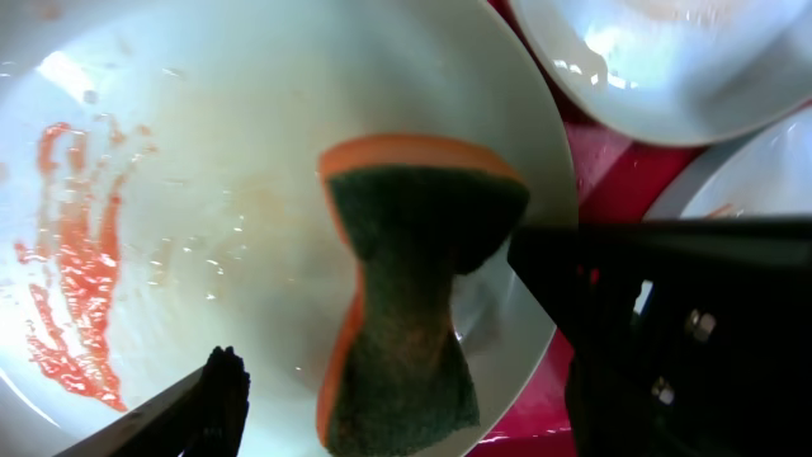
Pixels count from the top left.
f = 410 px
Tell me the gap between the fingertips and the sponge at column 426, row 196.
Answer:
approximately 4.2 cm
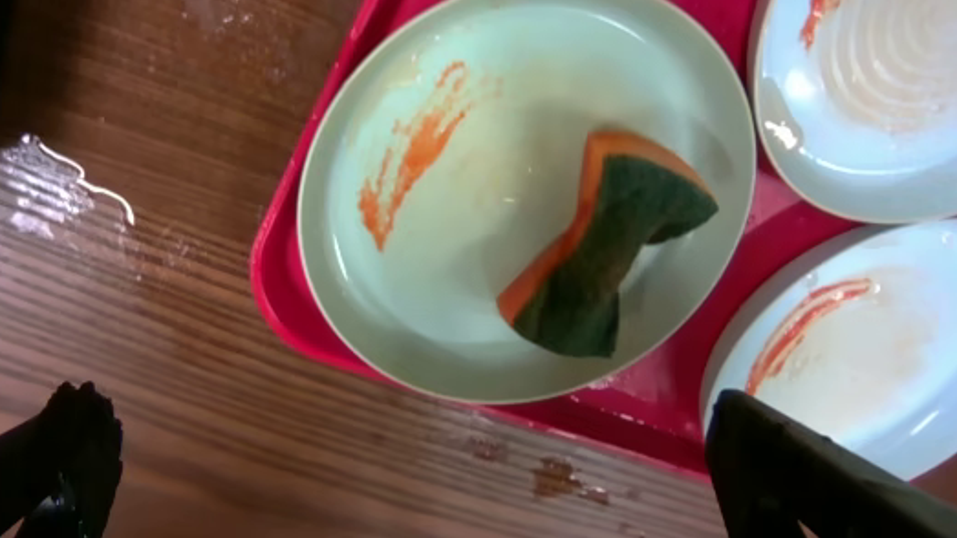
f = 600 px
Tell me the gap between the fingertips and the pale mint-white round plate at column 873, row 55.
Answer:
approximately 25.5 cm
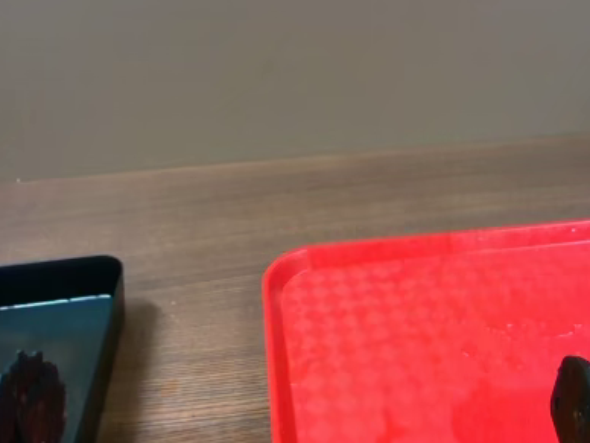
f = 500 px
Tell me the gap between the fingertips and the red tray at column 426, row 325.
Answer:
approximately 27.4 cm
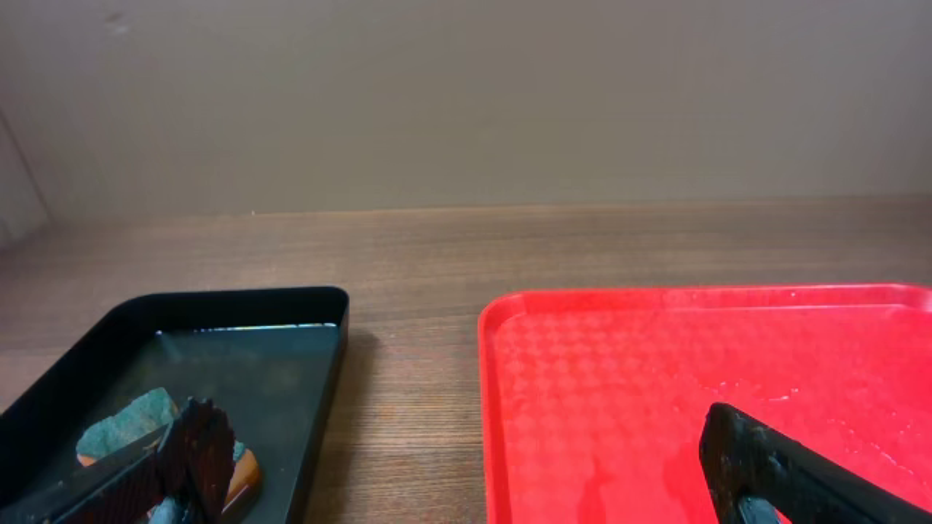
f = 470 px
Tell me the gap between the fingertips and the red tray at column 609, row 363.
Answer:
approximately 28.2 cm
